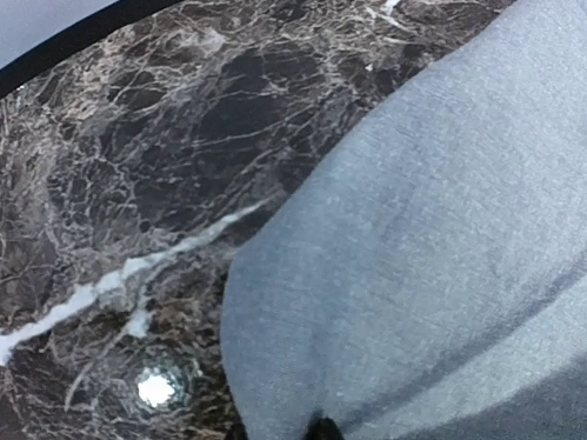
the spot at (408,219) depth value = 10.0 centimetres
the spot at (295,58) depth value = 11.6 centimetres
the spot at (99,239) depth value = 10.7 centimetres
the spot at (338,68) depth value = 11.5 centimetres
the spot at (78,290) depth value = 10.4 centimetres
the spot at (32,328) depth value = 10.2 centimetres
